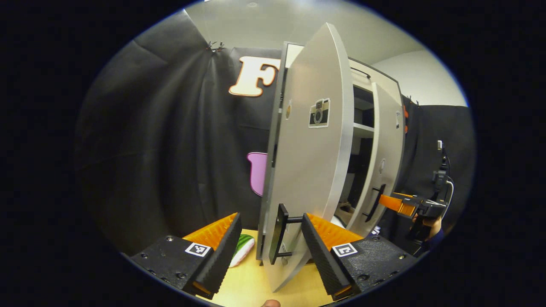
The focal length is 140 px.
Question: Please report the distance between the lens and point (253,209).
Answer: 28.1 inches from the camera.

Question: Measure the straight-line distance from point (239,204) to point (207,236).
Answer: They're about 27.2 inches apart.

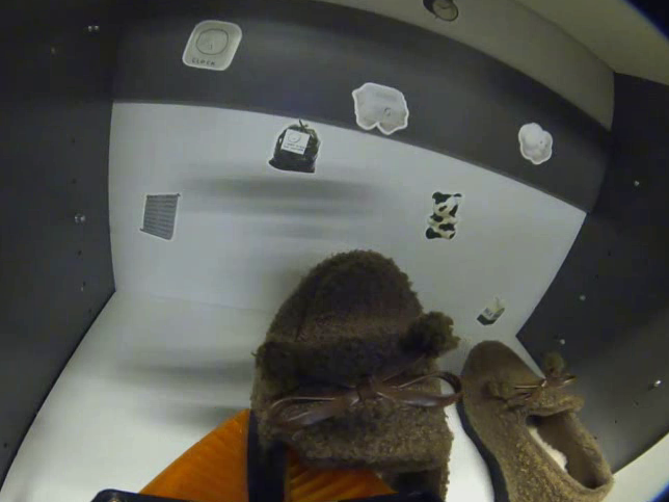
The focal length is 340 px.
Question: Please report the distance between the lens and point (218,419).
Answer: 7.8 inches from the camera.

Question: Measure the straight-line distance from point (277,168) to point (103,408).
Answer: They're about 10.1 inches apart.

